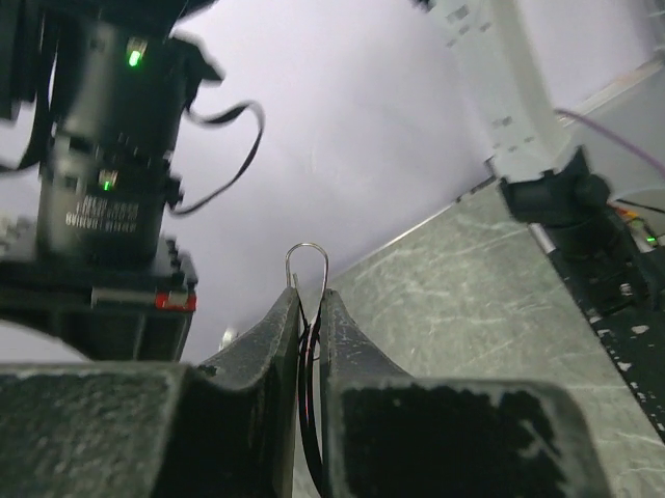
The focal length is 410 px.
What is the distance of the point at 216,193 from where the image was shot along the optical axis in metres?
0.789

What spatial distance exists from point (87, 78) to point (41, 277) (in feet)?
0.293

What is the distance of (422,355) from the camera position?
1.822ft

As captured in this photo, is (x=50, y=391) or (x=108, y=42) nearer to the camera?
(x=50, y=391)

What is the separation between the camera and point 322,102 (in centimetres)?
67.5

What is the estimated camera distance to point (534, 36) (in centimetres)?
60.9

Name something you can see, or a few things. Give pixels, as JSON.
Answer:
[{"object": "keyring", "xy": [307, 246]}]

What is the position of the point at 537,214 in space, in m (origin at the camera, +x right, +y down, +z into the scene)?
(0.216, -0.040, 0.424)

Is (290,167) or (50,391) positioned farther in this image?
(290,167)

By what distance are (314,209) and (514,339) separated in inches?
17.83

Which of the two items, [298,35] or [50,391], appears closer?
[50,391]

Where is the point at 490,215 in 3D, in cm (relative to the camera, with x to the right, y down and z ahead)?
(25.2, -5.8, 64.3)

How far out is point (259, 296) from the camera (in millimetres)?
957

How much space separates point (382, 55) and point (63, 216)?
1.858 ft

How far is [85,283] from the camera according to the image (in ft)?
0.615

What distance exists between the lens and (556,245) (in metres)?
0.495

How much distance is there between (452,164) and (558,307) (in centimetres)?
35.6

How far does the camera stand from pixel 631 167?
0.521 meters
